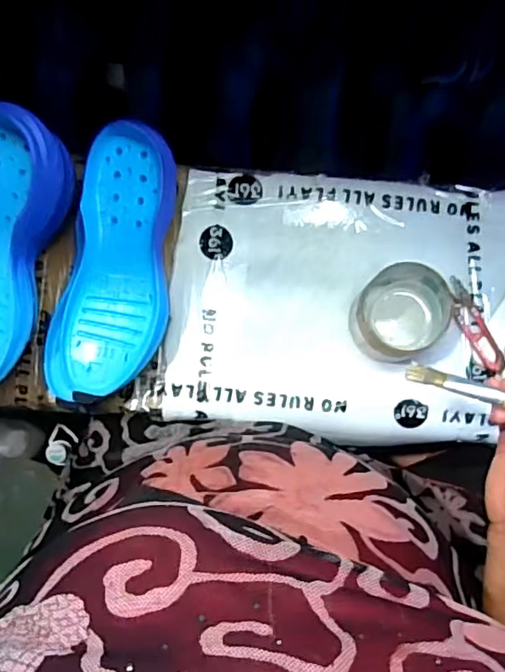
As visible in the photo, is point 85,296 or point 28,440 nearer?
point 85,296

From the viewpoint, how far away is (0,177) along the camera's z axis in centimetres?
48.8

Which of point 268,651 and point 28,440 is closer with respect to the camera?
point 268,651

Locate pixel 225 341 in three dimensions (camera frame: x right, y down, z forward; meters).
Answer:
(-0.026, 0.010, 0.558)

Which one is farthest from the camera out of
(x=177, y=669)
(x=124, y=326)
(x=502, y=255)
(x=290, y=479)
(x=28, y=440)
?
(x=28, y=440)

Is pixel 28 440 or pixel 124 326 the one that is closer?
pixel 124 326

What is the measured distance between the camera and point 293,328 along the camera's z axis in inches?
22.09

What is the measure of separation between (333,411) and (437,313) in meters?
0.133

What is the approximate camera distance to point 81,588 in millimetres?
225

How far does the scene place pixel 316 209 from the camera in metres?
0.582

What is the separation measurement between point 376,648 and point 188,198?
0.459m

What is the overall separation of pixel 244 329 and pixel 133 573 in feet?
1.154

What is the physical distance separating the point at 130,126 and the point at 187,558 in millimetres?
396

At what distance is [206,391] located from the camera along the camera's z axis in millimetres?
547

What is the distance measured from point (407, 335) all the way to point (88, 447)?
1.135ft

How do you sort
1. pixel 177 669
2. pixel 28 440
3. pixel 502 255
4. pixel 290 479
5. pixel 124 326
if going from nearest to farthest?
1. pixel 177 669
2. pixel 290 479
3. pixel 124 326
4. pixel 502 255
5. pixel 28 440

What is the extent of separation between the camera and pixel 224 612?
220 mm

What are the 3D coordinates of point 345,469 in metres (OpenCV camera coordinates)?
(0.070, 0.103, 0.411)

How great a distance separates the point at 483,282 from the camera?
581 mm

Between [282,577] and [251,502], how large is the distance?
108 millimetres

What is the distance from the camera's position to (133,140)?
0.520m

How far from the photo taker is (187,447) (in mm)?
429

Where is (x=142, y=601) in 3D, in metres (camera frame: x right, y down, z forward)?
(-0.046, 0.111, 0.218)
